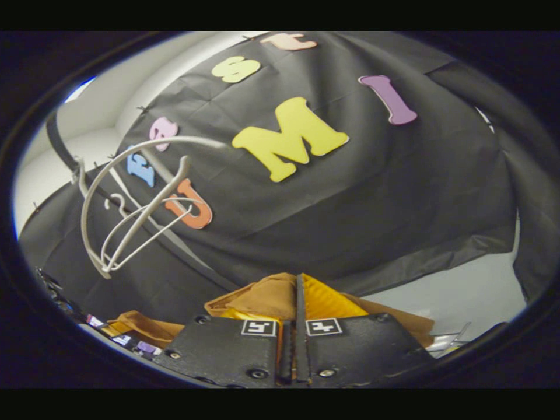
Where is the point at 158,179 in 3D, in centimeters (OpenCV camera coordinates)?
(-65.2, -20.3, 75.5)

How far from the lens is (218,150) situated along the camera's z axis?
719 millimetres

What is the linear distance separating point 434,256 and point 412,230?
27.2 cm

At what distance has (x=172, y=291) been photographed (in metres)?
0.88

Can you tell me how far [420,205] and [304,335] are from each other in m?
0.83

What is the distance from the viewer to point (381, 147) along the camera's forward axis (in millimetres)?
520

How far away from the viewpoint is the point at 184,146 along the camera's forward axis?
2.319ft

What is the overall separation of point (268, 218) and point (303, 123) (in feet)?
1.64

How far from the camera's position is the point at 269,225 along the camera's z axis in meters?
0.83

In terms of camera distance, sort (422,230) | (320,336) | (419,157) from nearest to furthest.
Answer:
1. (320,336)
2. (419,157)
3. (422,230)

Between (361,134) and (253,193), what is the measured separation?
1.753 ft

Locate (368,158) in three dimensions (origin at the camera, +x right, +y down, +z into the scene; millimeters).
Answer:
(323, -227, 571)

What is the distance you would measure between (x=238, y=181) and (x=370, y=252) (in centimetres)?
79.4

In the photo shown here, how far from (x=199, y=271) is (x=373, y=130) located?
1.14 meters

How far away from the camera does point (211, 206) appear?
0.83 m

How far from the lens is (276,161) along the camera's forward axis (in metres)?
0.69

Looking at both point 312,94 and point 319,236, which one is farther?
point 319,236

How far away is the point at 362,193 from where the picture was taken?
0.68m

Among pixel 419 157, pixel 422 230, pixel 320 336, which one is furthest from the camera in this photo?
pixel 422 230

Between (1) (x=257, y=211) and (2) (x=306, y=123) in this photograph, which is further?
(1) (x=257, y=211)

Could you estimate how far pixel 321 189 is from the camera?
2.390ft

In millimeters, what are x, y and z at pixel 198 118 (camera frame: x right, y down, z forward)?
(-389, -495, 637)

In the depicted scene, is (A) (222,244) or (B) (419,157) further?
(A) (222,244)
